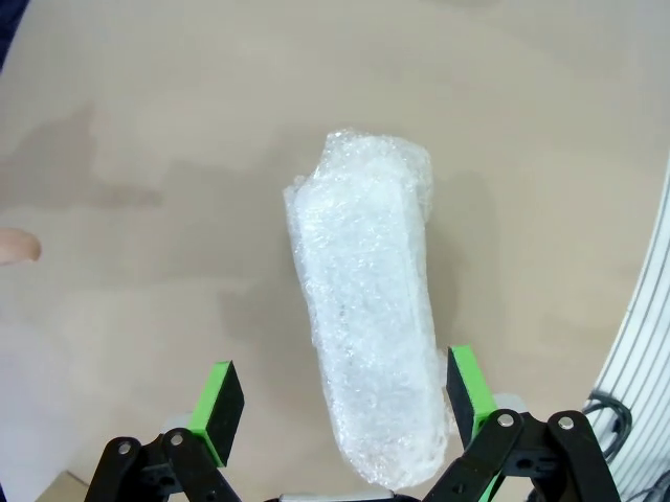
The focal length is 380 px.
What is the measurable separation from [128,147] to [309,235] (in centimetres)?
16.9

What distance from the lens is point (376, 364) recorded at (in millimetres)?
173

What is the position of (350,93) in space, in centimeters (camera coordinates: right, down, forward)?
(0.8, -10.4, 22.7)

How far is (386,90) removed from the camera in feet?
0.742

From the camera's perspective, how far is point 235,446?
0.886ft

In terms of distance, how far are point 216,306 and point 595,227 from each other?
27.8cm

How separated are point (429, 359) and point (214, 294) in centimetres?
15.1

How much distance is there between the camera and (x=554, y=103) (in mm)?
222

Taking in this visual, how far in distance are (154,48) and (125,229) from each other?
13.5 cm

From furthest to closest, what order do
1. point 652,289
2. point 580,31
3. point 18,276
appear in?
point 652,289
point 18,276
point 580,31

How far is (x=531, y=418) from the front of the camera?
0.095 metres

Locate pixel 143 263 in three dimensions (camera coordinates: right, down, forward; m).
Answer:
(-0.139, 0.004, 0.249)

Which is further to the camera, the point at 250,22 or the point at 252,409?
the point at 252,409

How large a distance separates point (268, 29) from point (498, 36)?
0.158m

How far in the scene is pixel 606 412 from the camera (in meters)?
0.398

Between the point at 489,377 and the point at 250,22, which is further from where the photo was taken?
the point at 489,377

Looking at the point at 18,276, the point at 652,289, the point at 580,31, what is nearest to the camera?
the point at 580,31

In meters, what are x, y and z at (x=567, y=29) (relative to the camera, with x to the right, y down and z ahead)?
(0.172, -0.170, 0.211)

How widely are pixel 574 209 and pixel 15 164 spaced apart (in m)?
0.454

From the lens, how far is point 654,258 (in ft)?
1.202

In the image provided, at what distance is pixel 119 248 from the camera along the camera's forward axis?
248mm

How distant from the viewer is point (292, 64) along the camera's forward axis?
225 millimetres

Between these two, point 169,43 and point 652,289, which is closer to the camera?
point 169,43
